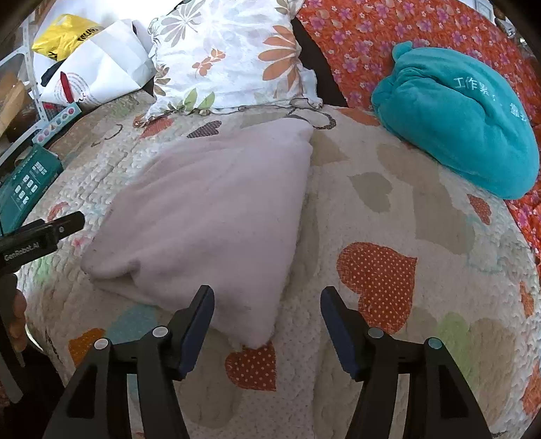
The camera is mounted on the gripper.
Prompt: How far away from the viewer does the spot at 317,226 sit? Report lengths in cm. Round it.
Response: ~22 cm

Prompt: Distance of the spot at 138,153 from the lens? Report lengths in cm. Round it.
Response: ~37 cm

Prompt: Given 10 cm, is the spot at 439,282 nearer the camera than that? True or false?
Response: False

Prompt: Between the spot at 169,173 and the spot at 257,413, which is further from where the shot was taken?
Response: The spot at 169,173

Prompt: Distance of the spot at 182,405 from the lens? Report lengths in cm. Round it.
Response: ~11 cm

Prompt: What is the distance between the camera and the spot at 450,260? Report lengths in cm. Round it.
Response: ~18 cm

